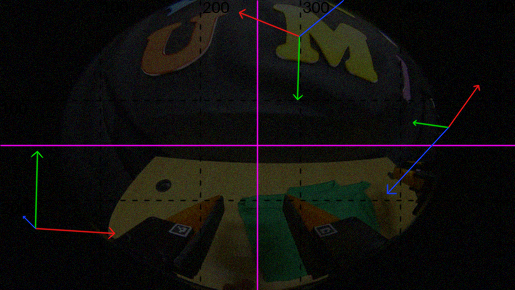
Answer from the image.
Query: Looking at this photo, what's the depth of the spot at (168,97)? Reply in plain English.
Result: In this image, the depth of the spot at (168,97) is roughly 26.3 centimetres.
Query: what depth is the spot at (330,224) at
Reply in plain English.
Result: The distance between the camera and the spot at (330,224) comes out to 7.0 centimetres.
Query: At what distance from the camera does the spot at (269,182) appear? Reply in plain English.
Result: Seen from the camera, the spot at (269,182) lies at a depth of 30.1 centimetres.
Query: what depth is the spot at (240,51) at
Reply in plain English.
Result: Looking through the camera, the spot at (240,51) is about 21.2 centimetres away.
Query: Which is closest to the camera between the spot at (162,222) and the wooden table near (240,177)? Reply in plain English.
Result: Between the spot at (162,222) and the wooden table near (240,177), the one that comes first in depth is the spot at (162,222).
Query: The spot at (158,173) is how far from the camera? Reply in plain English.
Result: The z-distance from the camera to the spot at (158,173) is 28.5 centimetres.
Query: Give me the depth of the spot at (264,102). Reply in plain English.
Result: The camera sees the spot at (264,102) at a depth of 27.6 centimetres.
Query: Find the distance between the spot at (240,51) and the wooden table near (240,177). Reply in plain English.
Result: The Euclidean distance from the spot at (240,51) to the wooden table near (240,177) measures 34.1 centimetres.
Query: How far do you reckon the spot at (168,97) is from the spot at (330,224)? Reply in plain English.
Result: In the real scene, the spot at (168,97) and the spot at (330,224) are separated by 41.4 centimetres, point to point.
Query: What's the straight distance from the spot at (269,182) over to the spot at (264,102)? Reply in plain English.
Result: The spot at (269,182) and the spot at (264,102) sit about 21.3 centimetres from each other.
